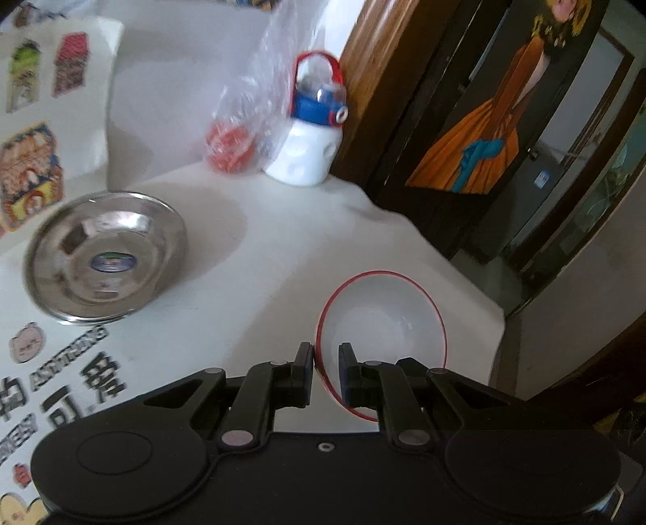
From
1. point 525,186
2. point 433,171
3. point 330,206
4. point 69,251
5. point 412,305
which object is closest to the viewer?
point 412,305

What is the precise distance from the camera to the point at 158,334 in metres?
0.215

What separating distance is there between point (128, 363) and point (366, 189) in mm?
671

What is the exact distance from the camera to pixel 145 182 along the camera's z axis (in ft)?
1.059

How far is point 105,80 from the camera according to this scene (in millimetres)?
189

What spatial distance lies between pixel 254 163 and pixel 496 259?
81.56 inches

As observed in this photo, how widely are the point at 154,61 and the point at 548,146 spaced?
225.4cm

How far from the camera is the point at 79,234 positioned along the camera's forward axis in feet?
0.716

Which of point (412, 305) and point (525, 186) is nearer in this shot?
point (412, 305)

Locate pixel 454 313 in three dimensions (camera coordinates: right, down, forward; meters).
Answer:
(0.167, 0.045, 0.365)

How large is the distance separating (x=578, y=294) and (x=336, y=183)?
116.4cm

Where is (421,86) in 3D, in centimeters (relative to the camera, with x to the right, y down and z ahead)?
(20.4, -40.9, 52.6)

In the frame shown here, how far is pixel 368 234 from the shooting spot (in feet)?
1.323

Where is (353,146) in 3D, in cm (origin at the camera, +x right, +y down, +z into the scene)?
(5.0, -22.9, 49.1)

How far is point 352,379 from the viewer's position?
10.4cm

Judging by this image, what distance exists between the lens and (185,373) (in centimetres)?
20.5

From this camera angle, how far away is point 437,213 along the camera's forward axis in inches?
39.82

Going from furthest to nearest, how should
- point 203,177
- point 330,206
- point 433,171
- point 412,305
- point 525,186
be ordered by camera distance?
point 525,186, point 433,171, point 330,206, point 203,177, point 412,305

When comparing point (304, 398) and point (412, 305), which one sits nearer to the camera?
point (304, 398)

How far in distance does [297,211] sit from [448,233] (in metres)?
0.996

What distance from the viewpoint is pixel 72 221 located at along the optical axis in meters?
0.215

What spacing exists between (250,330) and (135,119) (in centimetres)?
27.3

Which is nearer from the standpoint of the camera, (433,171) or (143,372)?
(143,372)
